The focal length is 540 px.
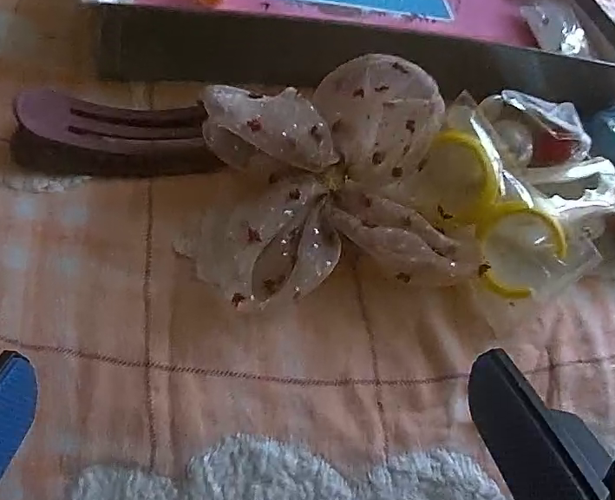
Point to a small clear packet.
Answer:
[554,24]

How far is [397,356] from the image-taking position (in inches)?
7.26

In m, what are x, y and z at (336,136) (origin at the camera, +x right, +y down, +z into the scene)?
(0.011, -0.040, 0.189)

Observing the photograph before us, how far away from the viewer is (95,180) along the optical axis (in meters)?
0.19

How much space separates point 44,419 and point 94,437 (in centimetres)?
1.7

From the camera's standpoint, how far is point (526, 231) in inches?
7.60

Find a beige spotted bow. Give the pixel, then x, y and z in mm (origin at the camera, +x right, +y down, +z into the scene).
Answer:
[320, 189], at (5, -21, 186)

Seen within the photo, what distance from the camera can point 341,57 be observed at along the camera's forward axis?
22.2 cm

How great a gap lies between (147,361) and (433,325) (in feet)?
0.33

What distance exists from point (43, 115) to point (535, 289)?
0.666 feet

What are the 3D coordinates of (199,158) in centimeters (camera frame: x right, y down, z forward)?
(-4.2, -3.6, 20.5)

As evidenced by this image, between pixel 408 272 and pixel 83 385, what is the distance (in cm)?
11.5

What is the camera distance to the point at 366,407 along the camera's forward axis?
0.17 meters

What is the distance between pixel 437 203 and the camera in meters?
0.19

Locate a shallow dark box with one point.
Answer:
(337, 55)

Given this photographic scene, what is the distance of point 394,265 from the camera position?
0.597 ft

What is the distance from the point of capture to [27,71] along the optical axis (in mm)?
211

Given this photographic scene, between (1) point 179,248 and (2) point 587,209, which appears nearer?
(1) point 179,248

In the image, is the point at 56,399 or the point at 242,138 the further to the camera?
the point at 242,138

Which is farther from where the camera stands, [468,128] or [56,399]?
[468,128]

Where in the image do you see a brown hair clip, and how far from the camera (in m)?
(112, 133), 0.193 m
